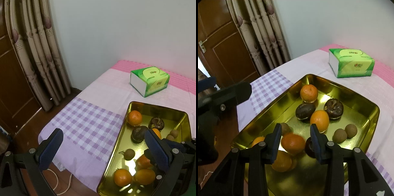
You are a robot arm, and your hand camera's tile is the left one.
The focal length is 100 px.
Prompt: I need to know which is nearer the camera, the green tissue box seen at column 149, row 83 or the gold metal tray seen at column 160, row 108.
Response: The gold metal tray, I think.

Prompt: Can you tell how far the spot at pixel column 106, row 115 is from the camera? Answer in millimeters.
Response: About 293 millimeters.

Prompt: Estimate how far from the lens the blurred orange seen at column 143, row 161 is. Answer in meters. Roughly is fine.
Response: The blurred orange seen at column 143, row 161 sits about 0.16 meters away.

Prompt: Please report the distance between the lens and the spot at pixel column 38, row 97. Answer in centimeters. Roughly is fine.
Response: 90 centimeters.

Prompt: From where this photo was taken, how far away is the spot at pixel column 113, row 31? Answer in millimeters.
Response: Roughly 503 millimeters.

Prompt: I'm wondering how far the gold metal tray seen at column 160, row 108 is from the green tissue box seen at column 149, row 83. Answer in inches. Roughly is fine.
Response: I get 4 inches.

